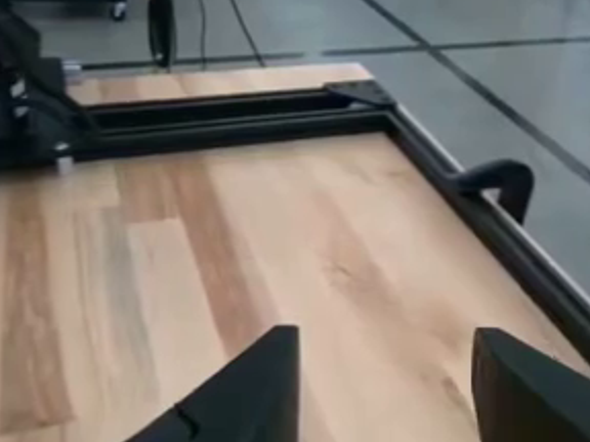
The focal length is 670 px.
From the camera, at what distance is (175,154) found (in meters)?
0.621

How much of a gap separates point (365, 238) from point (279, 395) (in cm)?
45.2

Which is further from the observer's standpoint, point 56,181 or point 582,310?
point 56,181

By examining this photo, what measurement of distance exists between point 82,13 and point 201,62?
803 millimetres

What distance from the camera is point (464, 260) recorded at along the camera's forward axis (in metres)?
0.512

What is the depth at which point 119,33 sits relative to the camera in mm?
3135

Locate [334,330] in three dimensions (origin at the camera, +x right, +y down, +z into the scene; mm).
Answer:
(27, 73, 443)

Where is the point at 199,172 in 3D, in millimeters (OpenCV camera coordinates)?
(-84, -42, 596)

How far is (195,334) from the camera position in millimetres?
433

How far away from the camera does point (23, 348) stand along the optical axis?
0.416m

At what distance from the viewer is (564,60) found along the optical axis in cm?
325.1

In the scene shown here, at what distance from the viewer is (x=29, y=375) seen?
15.64 inches

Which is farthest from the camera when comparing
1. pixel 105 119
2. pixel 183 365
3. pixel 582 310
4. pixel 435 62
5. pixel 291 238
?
pixel 435 62

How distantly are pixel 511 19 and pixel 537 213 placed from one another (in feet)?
6.405

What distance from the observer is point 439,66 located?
3.083 metres

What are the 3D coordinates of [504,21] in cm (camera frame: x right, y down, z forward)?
(115.7, -109.7, 364.5)

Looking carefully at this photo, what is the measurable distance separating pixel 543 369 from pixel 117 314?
393 millimetres

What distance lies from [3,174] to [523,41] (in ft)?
10.884

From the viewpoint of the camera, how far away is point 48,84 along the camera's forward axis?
2.058ft

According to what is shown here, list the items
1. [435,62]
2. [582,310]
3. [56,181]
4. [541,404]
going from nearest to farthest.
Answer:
1. [541,404]
2. [582,310]
3. [56,181]
4. [435,62]

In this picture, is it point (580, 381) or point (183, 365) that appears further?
point (183, 365)

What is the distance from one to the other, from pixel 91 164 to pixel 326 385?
0.317 m

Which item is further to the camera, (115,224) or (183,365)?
(115,224)
